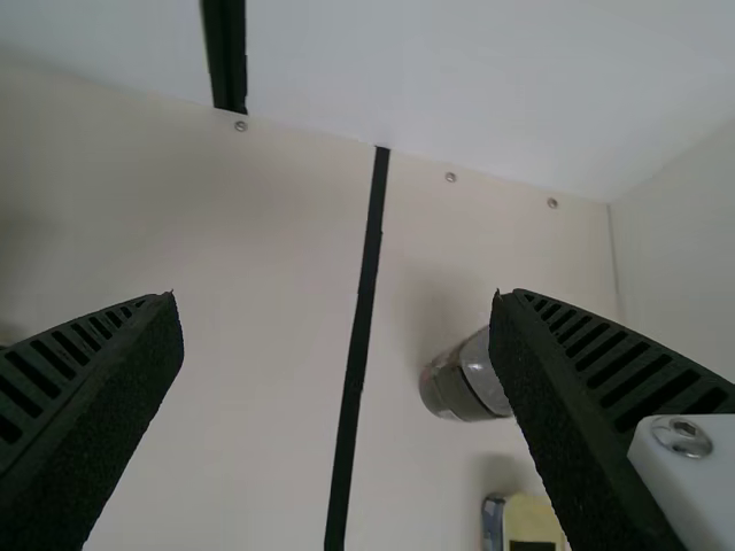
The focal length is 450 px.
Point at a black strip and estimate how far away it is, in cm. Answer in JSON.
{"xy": [223, 16], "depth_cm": 41.1}
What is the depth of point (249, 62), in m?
0.457
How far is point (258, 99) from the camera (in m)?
0.502
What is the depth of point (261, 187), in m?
0.494
